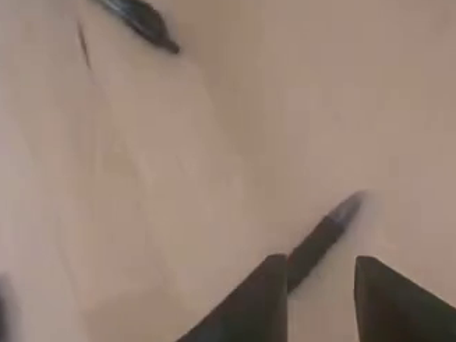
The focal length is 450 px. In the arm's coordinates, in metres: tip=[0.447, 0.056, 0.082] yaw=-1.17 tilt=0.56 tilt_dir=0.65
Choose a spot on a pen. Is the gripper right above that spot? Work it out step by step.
Pen: at (321, 238)
Going straight down, the gripper lands at: (342, 283)
Offset right in the image ≈ -0.008 m
Offset up in the image ≈ 0.020 m
Image right, in the arm's axes = (cos(yaw), sin(yaw)) = (cos(-1.17), sin(-1.17)) = (0.390, -0.921)
Image up, in the arm's axes = (-sin(yaw), cos(yaw)) = (0.921, 0.390)
Move = offset right × image right + offset up × image up = -0.008 × (0.390, -0.921) + 0.020 × (0.921, 0.390) = (0.015, 0.015) m
New position = tip + move = (0.447, 0.056) + (0.015, 0.015) = (0.462, 0.071) m
Distance to move = √(0.015² + 0.015²) = 0.021 m
Lined up (within 0.02 m)? 0.021 ≥ 0.02, so no
